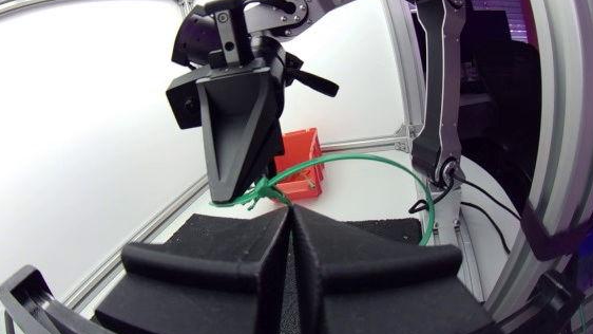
Give me the range from the camera to pixel (157, 54). Use mm. 659 millimeters
What's the camera depth reading for the red box at pixel (300, 148), in mm? 742 millimeters
How far back from the lens is pixel (297, 153), in mm? 752 millimeters
Measure the straight-line distance from pixel (244, 57) to the red box at pixel (300, 148). Use mm. 606 millimeters
